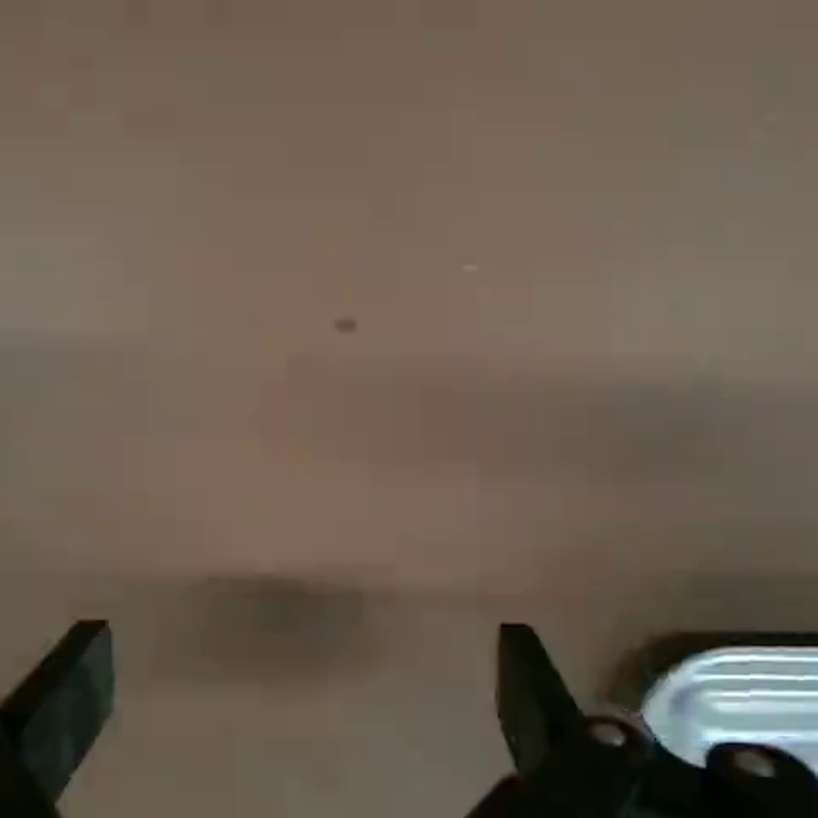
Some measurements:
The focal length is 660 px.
Distance from the claw tips to the tray located at (784, 718) is estimated at 16.0 cm.
